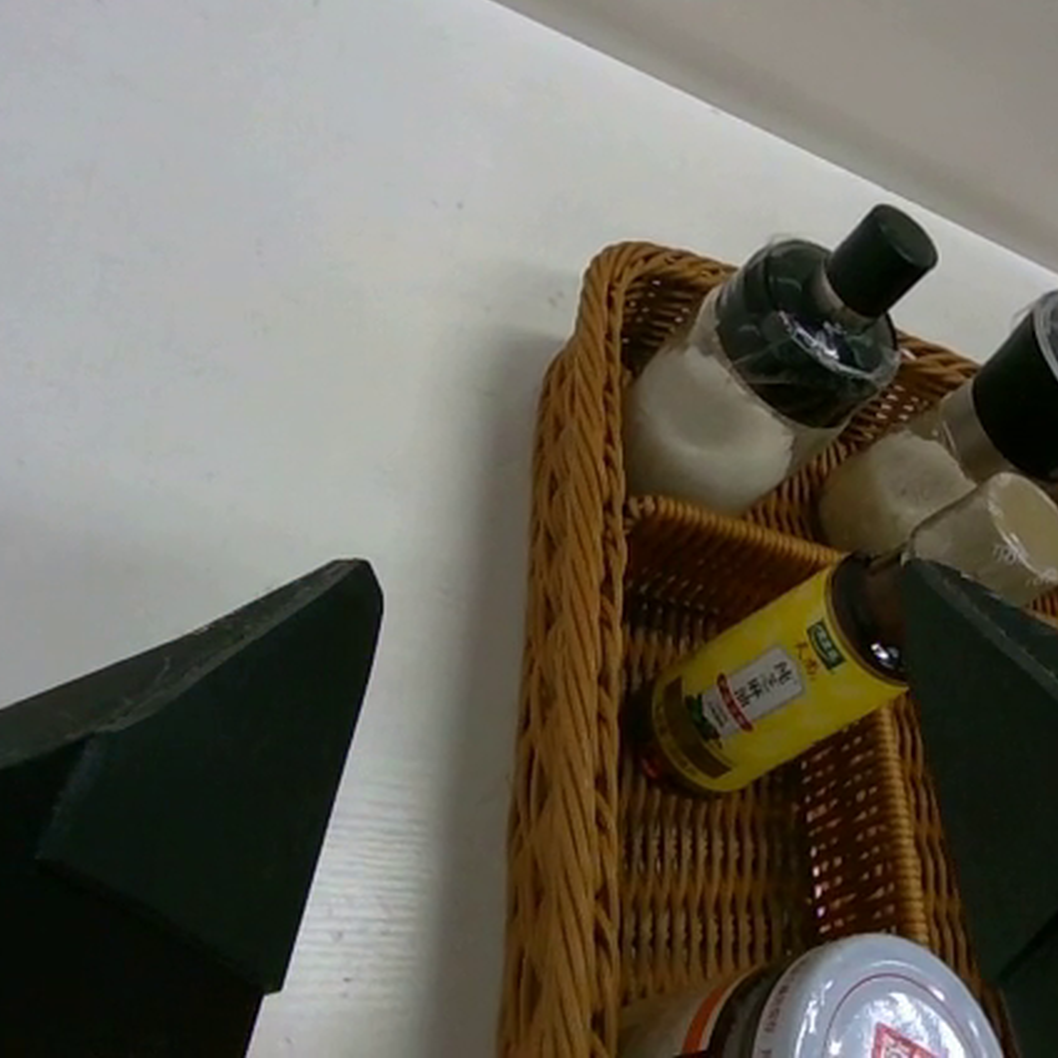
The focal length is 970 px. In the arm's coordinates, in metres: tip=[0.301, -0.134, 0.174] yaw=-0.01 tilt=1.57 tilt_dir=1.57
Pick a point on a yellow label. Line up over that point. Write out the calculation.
Yellow label: at (777, 683)
Where the gripper would land: (345, 872)
Gap right in the picture ≈ 0.085 m
Gap up in the picture ≈ 0.040 m
Picture right, in the arm's axes = (cos(yaw), sin(yaw)) = (cos(-0.01), sin(-0.01)) = (1.000, -0.010)
Picture up, in the arm's axes = (-sin(yaw), cos(yaw)) = (0.010, 1.000)
Move = gap right · picture right + gap up · picture up = 0.085 · (1.000, -0.010) + 0.040 · (0.010, 1.000) = (0.085, 0.039) m
Target = tip + move = (0.301, -0.134) + (0.085, 0.039) = (0.386, -0.095) m
Length of the move = √(0.085² + 0.039²) = 0.094 m
Already lined up (within 0.02 m)? 0.094 ≥ 0.02, so no
